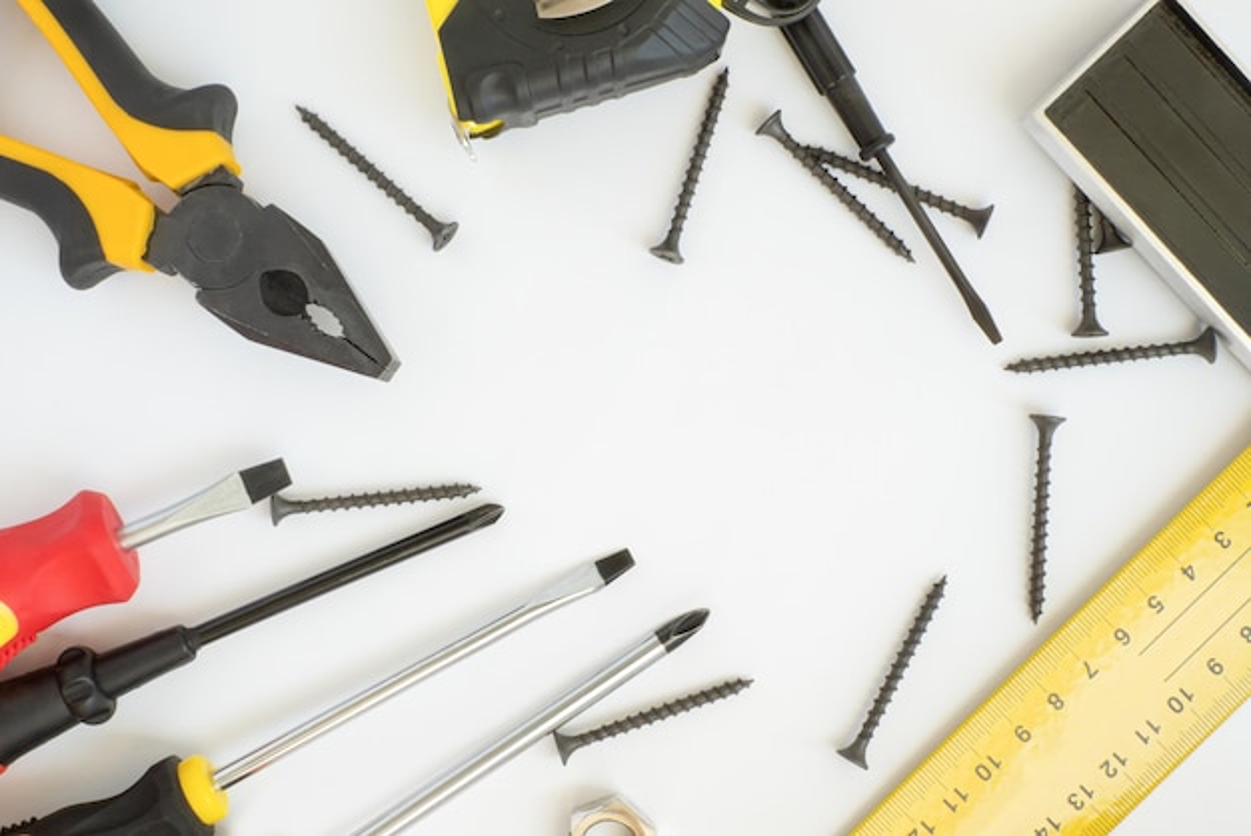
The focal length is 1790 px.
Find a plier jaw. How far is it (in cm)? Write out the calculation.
Location: (266, 279)
Endpoints: (170, 211), (394, 371)
Size in the image = √((394 - 170)² + (371 - 211)²) = 275 px
Real size ≈ 5.6 cm
Depth = focal length · real size / size in the image = 1790 · 5.6 / 275 = 36.5 cm
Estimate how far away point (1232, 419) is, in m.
0.407
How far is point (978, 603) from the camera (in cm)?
40.8
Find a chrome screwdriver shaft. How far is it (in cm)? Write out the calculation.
Location: (430, 667)
Endpoints: (214, 779), (630, 559)
Size in the image = √((630 - 214)² + (779 - 559)²) = 471 px
Real size ≈ 10.3 cm
Depth = focal length · real size / size in the image = 1790 · 10.3 / 471 = 39.1 cm
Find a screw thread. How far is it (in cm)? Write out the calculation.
Location: (1120, 355)
Endpoints: (1004, 367), (1216, 345)
Size in the image = √((1216 - 1004)² + (367 - 345)²) = 213 px
Real size ≈ 4.7 cm
Depth = focal length · real size / size in the image = 1790 · 4.7 / 213 = 39.5 cm
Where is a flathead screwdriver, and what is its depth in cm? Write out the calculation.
Location: (872, 141)
Endpoints: (800, 21), (996, 341)
Size in the image = √((996 - 800)² + (341 - 21)²) = 375 px
Real size ≈ 7.9 cm
Depth = focal length · real size / size in the image = 1790 · 7.9 / 375 = 37.7 cm
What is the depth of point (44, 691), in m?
0.370
